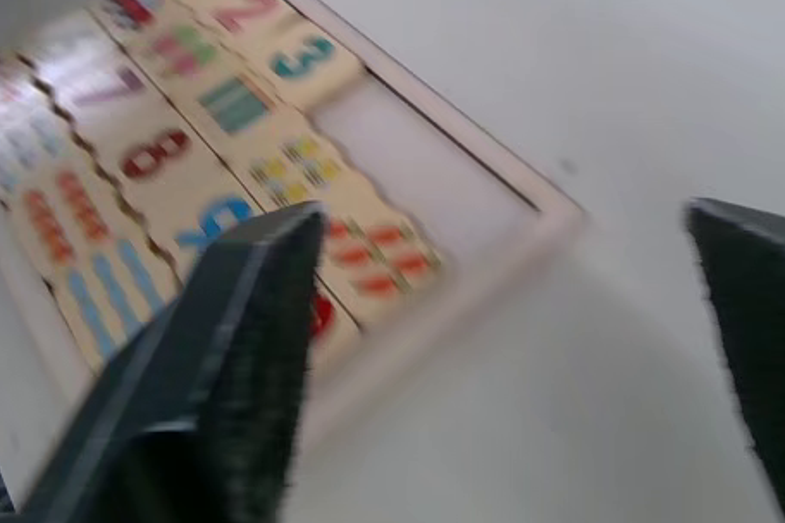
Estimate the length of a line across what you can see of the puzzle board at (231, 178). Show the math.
Real span ≈ 13.1 cm
Endpoints: (31, 334), (388, 56)
Apparent span = √((388 − 31)² + (334 − 56)²) = 452 px
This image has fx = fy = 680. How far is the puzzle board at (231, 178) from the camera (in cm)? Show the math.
Distance from the camera = focal length × real span / apparent span = 680 × 13.1 / 452 = 19.7 cm
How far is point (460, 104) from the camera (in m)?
0.213
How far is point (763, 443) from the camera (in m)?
0.081
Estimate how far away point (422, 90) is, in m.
0.214
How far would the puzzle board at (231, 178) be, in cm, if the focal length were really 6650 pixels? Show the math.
Distance from the camera = focal length × real span / apparent span = 6650 × 13.1 / 452 = 192.7 cm
